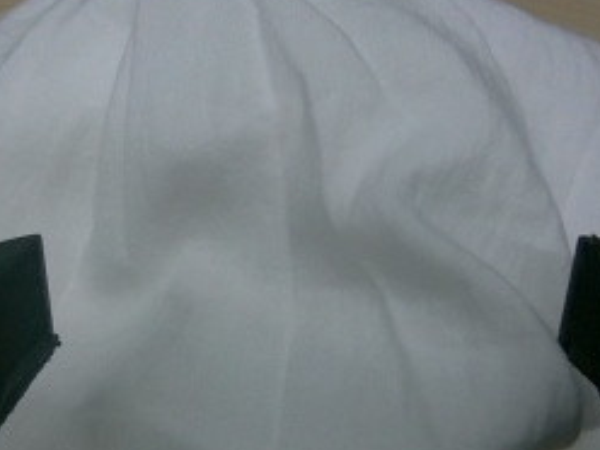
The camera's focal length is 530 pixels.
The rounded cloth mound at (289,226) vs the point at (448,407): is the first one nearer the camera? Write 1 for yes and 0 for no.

0

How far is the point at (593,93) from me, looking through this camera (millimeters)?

141

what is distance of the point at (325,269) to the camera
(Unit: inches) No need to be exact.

4

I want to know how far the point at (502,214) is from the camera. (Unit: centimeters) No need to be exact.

11

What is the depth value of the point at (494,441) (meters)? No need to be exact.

0.09

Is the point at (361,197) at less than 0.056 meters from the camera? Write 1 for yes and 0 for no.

0

